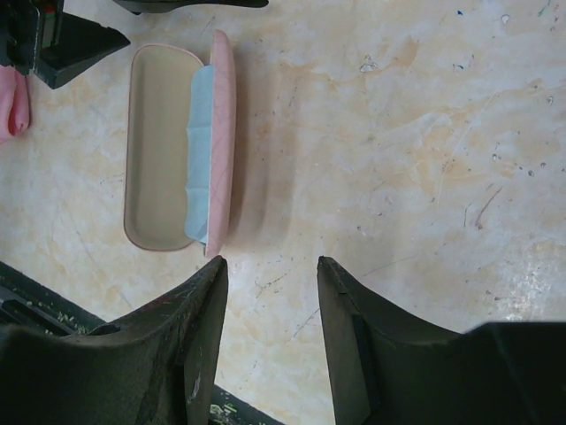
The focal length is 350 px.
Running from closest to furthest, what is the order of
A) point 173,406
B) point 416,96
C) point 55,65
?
point 173,406
point 416,96
point 55,65

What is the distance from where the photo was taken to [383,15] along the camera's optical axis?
0.234 m

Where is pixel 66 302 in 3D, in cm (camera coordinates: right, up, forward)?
(-23.0, -9.3, 36.5)

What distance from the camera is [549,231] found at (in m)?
0.195

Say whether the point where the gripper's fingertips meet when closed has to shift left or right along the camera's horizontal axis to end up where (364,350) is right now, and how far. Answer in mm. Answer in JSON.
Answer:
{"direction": "right", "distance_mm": 20}

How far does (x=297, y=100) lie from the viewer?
258 millimetres

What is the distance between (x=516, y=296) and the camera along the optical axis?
0.657 ft

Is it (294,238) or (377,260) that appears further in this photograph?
(294,238)

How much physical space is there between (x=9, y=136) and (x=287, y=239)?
34.1 cm

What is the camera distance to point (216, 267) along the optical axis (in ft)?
0.410

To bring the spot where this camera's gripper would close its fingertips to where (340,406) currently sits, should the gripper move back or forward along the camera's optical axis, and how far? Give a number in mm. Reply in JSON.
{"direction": "back", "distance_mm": 53}

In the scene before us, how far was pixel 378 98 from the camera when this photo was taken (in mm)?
235

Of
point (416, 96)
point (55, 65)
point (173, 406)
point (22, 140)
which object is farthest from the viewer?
point (22, 140)

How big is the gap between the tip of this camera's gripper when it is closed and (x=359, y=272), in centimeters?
10.6

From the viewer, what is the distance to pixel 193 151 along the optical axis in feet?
0.920

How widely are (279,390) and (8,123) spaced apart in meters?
0.391

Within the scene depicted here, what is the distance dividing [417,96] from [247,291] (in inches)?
7.31

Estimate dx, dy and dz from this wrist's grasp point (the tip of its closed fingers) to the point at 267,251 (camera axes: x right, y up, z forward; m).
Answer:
(-0.008, -0.007, 0.116)

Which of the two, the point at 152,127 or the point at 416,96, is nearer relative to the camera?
the point at 416,96

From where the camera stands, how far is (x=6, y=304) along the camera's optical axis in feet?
1.297

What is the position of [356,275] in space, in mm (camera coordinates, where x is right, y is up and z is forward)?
(51, -41, 238)

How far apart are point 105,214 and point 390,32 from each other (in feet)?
0.961

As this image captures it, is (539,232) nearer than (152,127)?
Yes

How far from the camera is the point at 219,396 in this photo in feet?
0.918

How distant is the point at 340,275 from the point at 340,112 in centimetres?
16.0

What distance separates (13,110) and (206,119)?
259 mm

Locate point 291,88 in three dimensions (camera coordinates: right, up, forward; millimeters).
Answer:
(6, 95, 260)
